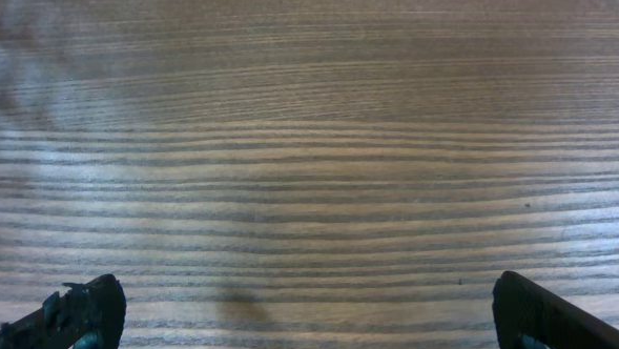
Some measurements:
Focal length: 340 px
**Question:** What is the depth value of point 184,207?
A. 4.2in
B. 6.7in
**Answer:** B.

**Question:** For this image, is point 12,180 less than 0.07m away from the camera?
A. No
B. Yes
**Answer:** A.

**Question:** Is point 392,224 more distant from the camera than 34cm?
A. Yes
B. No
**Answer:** B.

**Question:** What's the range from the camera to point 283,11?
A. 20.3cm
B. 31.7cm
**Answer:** A.

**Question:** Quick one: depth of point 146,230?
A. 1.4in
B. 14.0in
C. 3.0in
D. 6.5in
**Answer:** D.

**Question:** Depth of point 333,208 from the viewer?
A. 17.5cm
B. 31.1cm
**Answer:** A.

